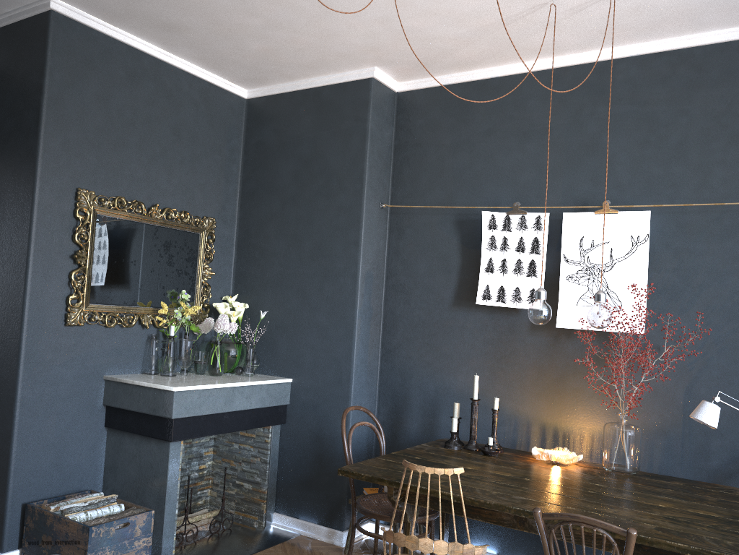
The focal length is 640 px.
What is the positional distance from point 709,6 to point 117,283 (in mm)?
3474

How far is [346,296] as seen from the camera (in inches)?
161

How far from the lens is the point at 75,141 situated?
3.57 meters

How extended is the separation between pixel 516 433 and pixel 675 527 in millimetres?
1435

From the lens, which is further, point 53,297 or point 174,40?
point 174,40

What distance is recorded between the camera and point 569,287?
3.54 metres

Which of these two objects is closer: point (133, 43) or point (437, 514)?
point (437, 514)

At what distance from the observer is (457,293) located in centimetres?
401

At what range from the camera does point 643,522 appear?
2.35m

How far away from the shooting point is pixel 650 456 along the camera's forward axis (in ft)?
11.0

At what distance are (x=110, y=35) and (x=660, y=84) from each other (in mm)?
3109

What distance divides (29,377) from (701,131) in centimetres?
376

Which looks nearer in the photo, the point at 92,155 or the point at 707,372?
the point at 707,372

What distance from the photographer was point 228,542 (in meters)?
3.87

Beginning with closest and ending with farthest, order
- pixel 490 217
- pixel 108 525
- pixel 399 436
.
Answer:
pixel 108 525 < pixel 490 217 < pixel 399 436

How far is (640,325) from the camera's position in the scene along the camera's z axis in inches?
123

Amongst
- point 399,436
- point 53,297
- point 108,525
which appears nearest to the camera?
point 108,525

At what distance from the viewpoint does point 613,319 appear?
3.39 meters

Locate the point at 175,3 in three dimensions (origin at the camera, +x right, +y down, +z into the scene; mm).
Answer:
(-1031, -1502, 3392)

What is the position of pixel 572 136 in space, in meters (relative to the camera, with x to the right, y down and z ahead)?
(1.17, -0.87, 3.69)

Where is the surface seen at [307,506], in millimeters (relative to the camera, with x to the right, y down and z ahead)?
(-398, 1413, 4130)

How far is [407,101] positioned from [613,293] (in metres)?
1.88

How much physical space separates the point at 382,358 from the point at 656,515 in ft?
6.92
